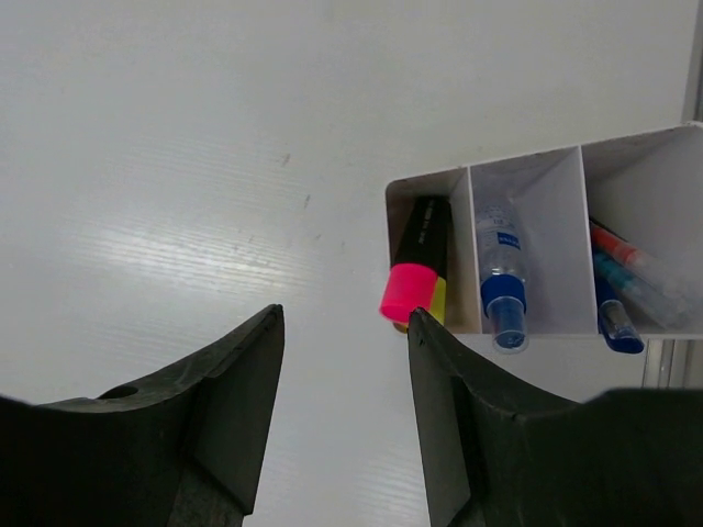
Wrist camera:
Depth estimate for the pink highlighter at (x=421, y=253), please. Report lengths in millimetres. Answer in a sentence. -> Measured from the camera, the pink highlighter at (x=421, y=253) is 252 millimetres away.
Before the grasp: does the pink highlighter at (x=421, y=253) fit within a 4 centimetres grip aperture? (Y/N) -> Y.
